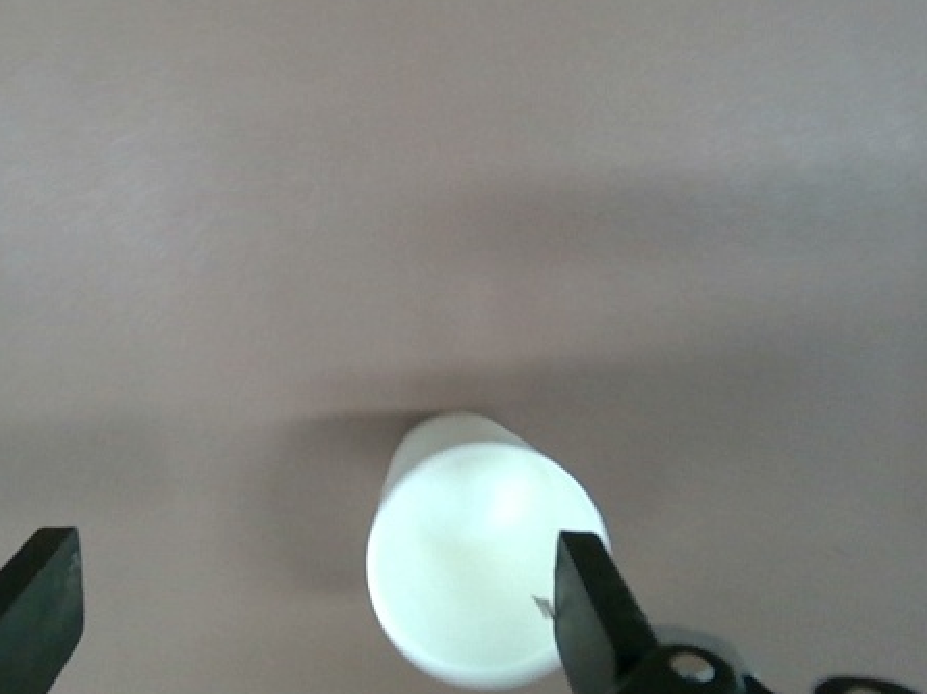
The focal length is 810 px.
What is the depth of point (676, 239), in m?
0.330
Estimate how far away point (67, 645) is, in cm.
14.6
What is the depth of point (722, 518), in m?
0.339
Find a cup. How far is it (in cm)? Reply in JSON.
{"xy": [474, 510], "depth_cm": 30.3}
